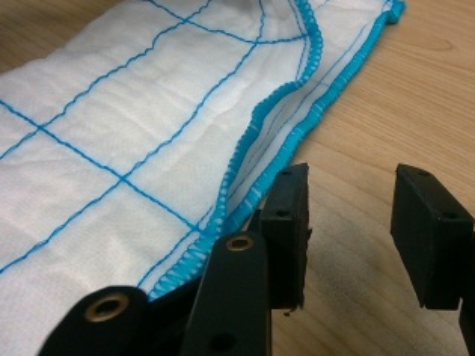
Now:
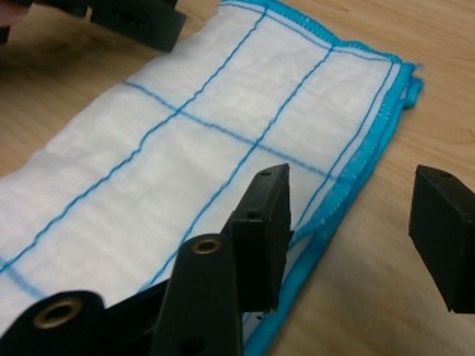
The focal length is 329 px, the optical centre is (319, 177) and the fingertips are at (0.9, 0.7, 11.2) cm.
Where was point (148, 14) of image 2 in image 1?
out of view
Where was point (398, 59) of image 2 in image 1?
out of view
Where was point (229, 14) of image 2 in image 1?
out of view
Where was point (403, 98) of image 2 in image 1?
[387, 13]
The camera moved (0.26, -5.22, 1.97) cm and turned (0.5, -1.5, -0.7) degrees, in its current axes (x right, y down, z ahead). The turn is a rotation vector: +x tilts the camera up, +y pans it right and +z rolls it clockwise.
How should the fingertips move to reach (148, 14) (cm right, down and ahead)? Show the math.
Same point in image 1: out of view, so can't triangulate
Depth by eye ≈ 17.1 cm
Right of the camera ≈ -9.0 cm
Down from the camera ≈ -8.6 cm
Offset = (right, down, depth) - fingertips = (-9.0, -8.6, 17.1) - (0.9, 0.7, 11.2) = (-9.9, -9.3, 5.9) cm
Would closing now pinch that exact spot? no
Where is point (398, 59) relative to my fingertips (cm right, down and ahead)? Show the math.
Same point in image 1: out of view, so can't triangulate
Depth by eye ≈ 17.9 cm
Right of the camera = (x - centre x) * depth / focal length = (398 - 319) * 17.9 / 329 = 4.3 cm
Down from the camera = (y - centre y) * depth / focal length = (59 - 177) * 17.9 / 329 = -6.4 cm
Offset = (right, down, depth) - fingertips = (4.3, -6.4, 17.9) - (0.9, 0.7, 11.2) = (3.4, -7.1, 6.7) cm
Would closing now pinch that exact spot? no
